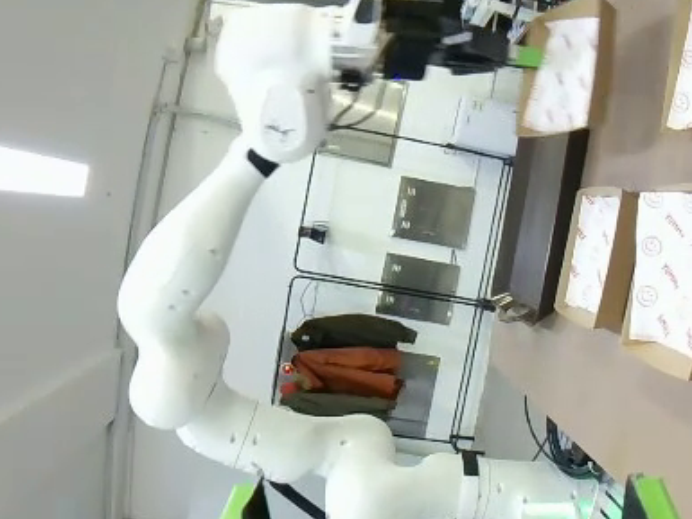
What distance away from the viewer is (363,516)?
87.2 cm

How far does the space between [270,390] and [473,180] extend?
1.953 meters

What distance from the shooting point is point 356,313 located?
13.900 ft

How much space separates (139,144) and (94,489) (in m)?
2.022

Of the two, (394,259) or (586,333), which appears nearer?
(586,333)

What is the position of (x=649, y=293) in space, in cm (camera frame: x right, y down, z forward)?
(26.0, 2.7, 51.7)

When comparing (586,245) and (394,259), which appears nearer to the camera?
(586,245)

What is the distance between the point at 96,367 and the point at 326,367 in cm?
139.1

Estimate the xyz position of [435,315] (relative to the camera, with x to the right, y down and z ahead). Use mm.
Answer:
(594, 369, 4276)

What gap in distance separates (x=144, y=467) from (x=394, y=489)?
3.756 meters

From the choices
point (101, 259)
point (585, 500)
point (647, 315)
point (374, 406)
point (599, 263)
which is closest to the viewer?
point (647, 315)

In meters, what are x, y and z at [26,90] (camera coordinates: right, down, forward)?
(-1.276, -0.677, 2.319)

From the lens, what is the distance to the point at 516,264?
3.297ft

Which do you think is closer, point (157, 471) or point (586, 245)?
point (586, 245)

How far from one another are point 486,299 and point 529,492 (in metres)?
3.443

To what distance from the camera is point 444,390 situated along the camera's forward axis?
14.025 ft

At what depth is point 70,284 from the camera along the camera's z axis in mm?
3021

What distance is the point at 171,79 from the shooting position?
387.4 cm

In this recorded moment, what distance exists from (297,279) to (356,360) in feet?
2.197

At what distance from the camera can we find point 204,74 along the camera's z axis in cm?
408.4

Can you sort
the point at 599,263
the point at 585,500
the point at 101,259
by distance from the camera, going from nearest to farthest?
the point at 599,263
the point at 585,500
the point at 101,259

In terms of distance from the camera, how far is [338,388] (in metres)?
3.988

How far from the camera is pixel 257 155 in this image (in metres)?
0.735
